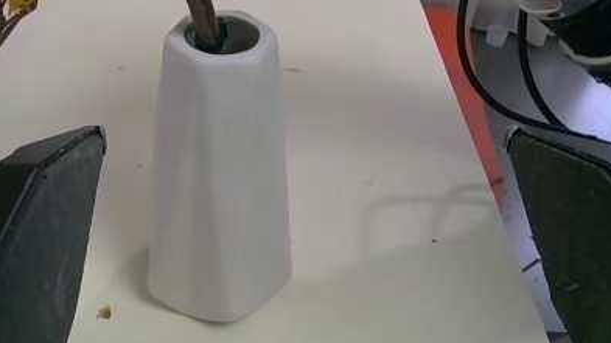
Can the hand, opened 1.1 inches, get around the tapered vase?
Nope.
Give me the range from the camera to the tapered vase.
10.1 inches.
